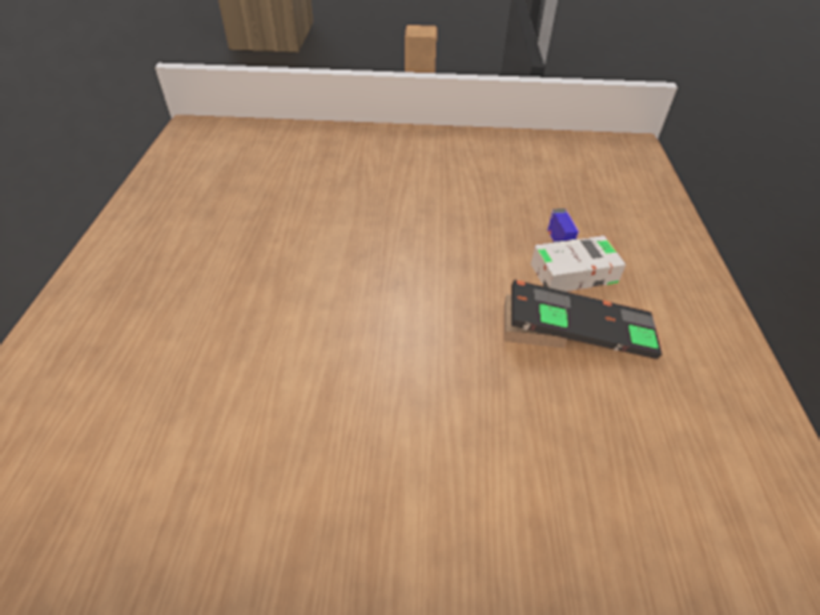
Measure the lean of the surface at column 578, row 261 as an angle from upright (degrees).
89

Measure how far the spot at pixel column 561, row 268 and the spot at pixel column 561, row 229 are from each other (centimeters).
9.9

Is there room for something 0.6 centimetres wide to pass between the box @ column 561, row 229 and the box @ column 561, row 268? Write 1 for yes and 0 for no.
1

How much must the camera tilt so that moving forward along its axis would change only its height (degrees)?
44

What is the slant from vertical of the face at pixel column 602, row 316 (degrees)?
80

